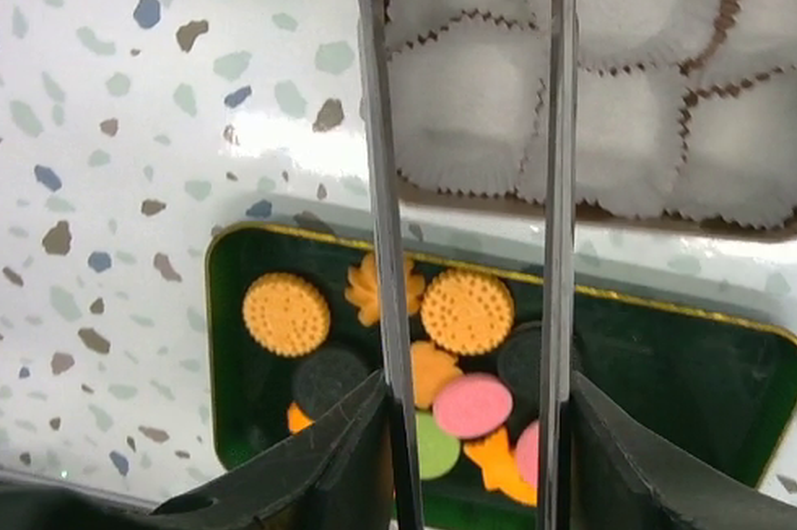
> A card covers exactly one half of the image, left or right. Which half must it be if the part of the dark tray at (716, 381) is showing?
Left
> In the camera view, is neither 'the gripper is right of the dark round at (332, 371)' nor 'the dark round at (332, 371) is left of the gripper' false?
Yes
> Is the x-value of the orange cookie at (466, 308) larger than that of the dark round at (332, 371) in the image?
Yes
